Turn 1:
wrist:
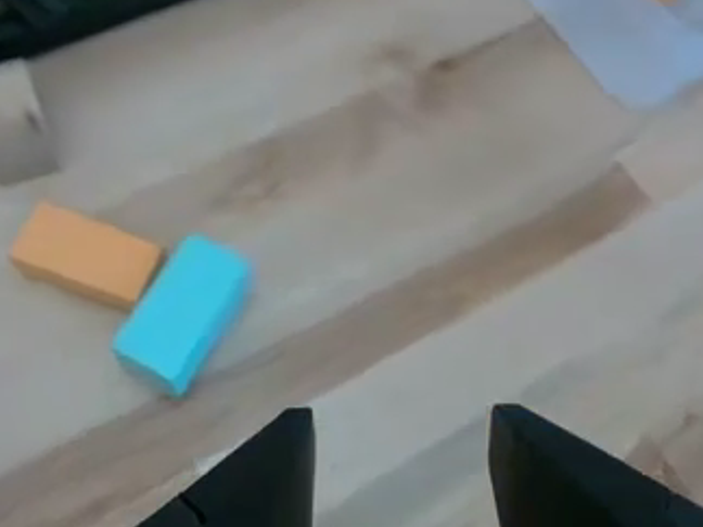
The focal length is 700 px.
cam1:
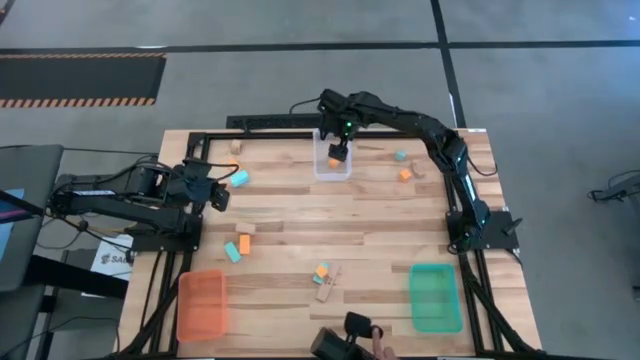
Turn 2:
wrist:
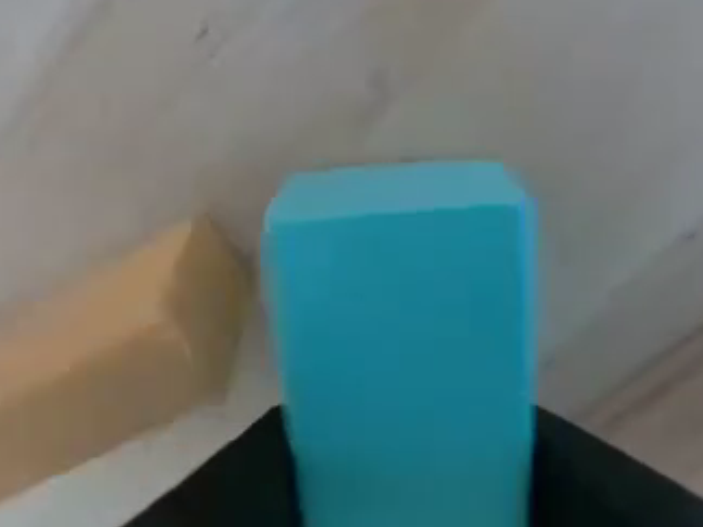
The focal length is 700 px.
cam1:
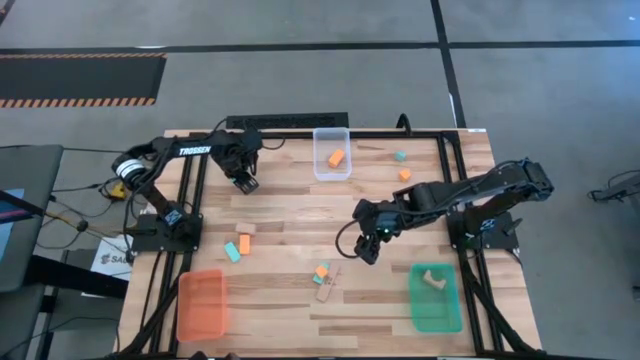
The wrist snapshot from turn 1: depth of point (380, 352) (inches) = 13
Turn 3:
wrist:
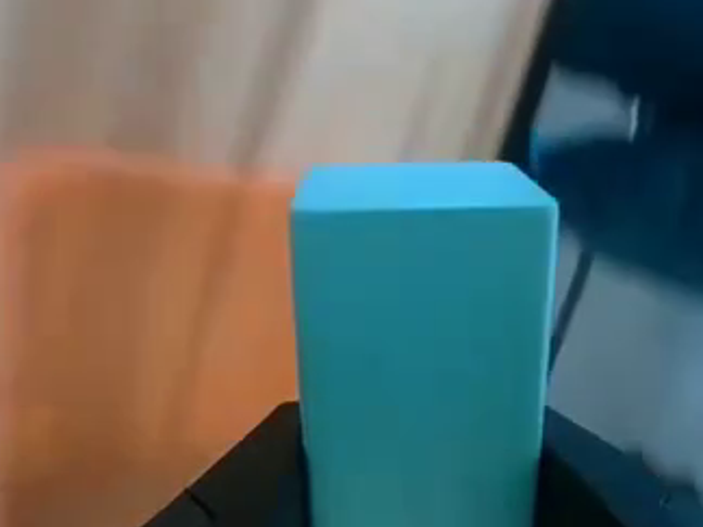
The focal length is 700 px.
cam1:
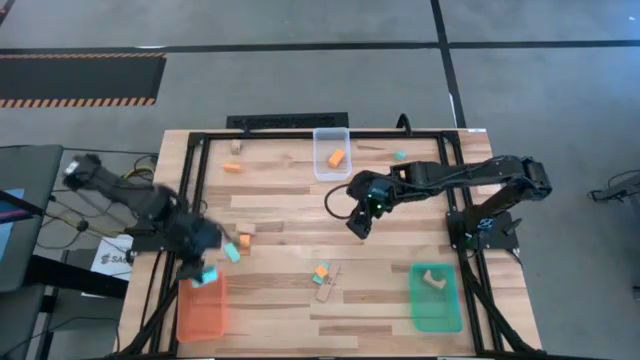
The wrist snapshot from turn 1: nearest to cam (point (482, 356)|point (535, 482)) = point (535, 482)
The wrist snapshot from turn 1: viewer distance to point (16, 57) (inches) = 14
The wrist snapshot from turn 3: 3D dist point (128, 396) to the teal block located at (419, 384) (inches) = 8
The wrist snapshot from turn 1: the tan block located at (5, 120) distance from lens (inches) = 13
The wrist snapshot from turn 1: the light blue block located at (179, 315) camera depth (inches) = 11
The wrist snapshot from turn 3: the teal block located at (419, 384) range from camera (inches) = 3
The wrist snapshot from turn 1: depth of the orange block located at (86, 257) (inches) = 12
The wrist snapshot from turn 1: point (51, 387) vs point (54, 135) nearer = point (51, 387)
